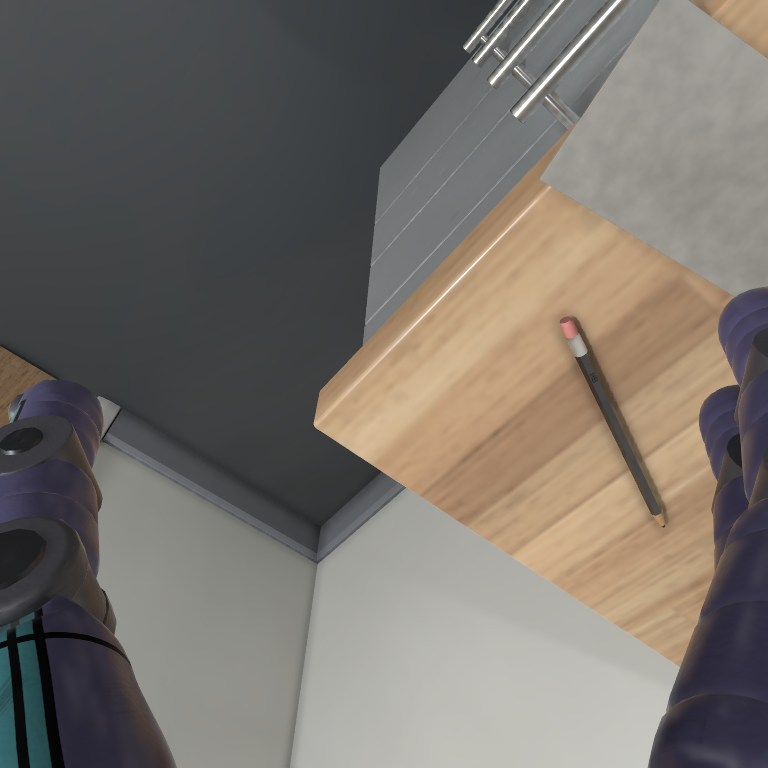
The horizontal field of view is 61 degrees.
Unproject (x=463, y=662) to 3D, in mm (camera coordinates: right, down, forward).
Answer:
(113, 396, 930)

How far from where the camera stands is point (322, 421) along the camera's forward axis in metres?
0.395

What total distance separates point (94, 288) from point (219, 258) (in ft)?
0.842

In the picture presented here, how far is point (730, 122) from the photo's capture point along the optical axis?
297 mm

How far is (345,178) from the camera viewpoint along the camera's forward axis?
1.128 metres

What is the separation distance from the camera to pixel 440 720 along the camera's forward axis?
35.46 inches

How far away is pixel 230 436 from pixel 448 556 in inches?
22.92

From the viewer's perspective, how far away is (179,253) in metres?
1.209

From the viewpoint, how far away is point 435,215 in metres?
0.567

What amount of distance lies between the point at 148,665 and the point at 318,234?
0.790 metres

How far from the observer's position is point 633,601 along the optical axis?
1.565 ft

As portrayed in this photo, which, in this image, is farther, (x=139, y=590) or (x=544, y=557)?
(x=139, y=590)

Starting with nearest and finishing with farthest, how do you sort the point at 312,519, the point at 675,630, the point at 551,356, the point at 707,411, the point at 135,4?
1. the point at 707,411
2. the point at 551,356
3. the point at 675,630
4. the point at 135,4
5. the point at 312,519

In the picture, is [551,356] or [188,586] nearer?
[551,356]

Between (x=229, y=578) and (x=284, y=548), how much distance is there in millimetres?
182

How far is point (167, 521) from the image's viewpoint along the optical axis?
1.300 meters

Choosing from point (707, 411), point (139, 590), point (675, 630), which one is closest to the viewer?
point (707, 411)

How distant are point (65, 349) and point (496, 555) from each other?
94.0cm

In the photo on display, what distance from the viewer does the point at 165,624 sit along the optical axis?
1.148 m

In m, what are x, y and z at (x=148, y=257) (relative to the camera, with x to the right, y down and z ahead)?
(-0.437, -0.235, 1.214)

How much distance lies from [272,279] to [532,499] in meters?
0.906

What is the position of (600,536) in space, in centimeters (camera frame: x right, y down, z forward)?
(14.6, 10.3, 44.2)

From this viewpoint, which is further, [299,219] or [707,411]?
[299,219]
